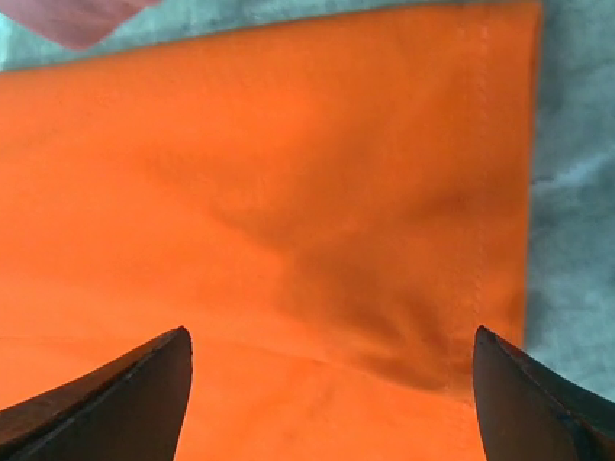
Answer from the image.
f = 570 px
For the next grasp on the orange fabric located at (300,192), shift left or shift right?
left
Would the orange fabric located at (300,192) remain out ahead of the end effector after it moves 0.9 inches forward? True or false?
true
